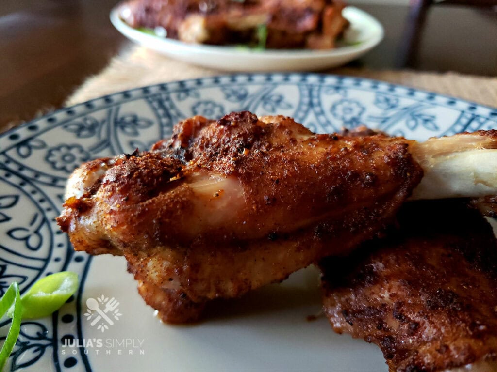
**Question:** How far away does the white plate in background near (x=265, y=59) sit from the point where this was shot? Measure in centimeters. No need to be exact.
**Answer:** About 58 centimeters.

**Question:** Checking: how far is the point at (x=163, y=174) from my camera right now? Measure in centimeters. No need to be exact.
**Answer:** About 31 centimeters.

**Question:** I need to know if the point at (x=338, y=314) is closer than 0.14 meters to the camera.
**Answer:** No.

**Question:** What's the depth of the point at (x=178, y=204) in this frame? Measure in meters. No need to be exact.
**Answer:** About 0.30 meters.

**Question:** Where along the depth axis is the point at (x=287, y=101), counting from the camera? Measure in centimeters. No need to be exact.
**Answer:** About 52 centimeters.

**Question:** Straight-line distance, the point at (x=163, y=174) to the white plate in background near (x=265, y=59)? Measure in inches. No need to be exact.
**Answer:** About 12 inches.

